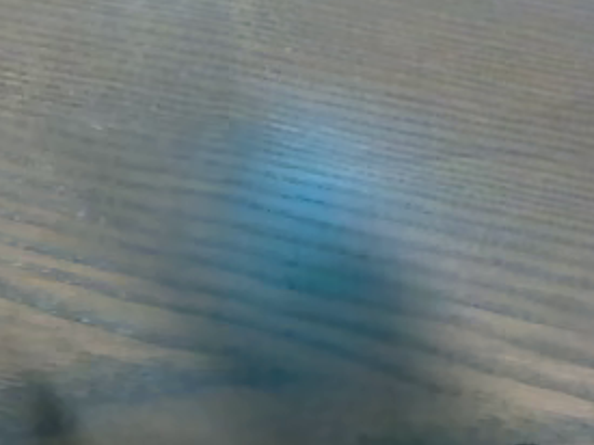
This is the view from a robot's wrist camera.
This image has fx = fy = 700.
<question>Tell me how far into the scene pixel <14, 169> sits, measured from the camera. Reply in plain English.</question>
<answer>Pixel <14, 169> sits 19.5 centimetres from the camera.</answer>
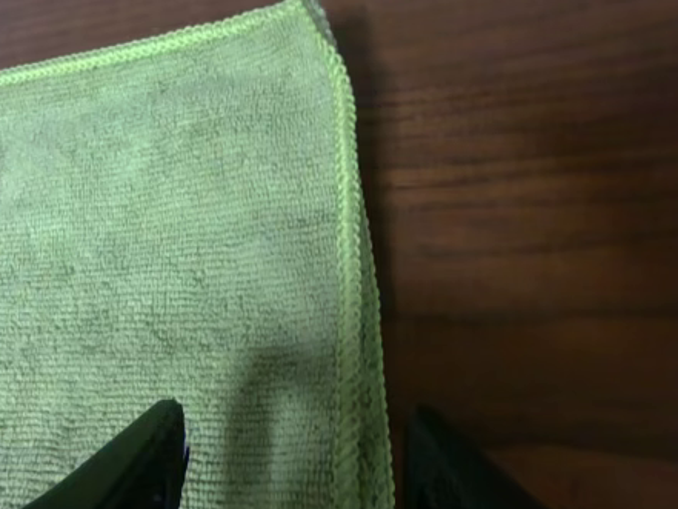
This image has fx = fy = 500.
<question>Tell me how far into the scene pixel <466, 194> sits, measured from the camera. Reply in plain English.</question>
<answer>Pixel <466, 194> sits 12.5 centimetres from the camera.</answer>
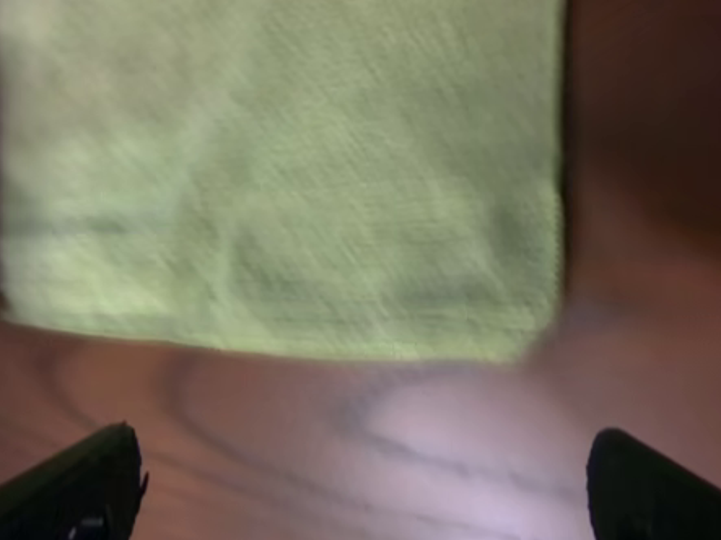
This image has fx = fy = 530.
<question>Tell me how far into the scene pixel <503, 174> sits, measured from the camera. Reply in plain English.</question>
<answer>Pixel <503, 174> sits 17.1 centimetres from the camera.</answer>
